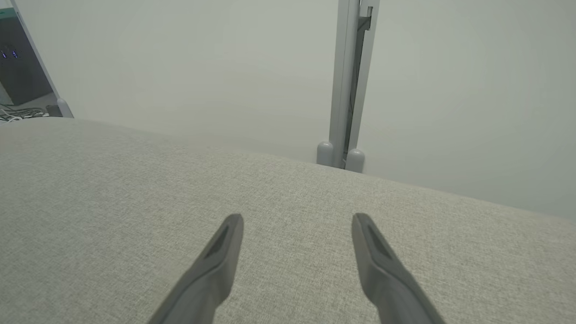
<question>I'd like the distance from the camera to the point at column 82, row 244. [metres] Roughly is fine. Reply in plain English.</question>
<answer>Around 0.19 m.</answer>
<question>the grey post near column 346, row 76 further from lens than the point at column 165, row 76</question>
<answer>no</answer>
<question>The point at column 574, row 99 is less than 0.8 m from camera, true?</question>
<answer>yes</answer>
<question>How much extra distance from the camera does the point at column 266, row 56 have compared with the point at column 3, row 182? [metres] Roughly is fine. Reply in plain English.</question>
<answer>Depth difference is 0.32 m.</answer>
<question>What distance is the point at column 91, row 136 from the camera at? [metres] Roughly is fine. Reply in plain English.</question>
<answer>Approximately 0.40 m.</answer>
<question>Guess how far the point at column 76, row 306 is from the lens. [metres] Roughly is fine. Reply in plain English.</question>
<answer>Approximately 0.15 m.</answer>
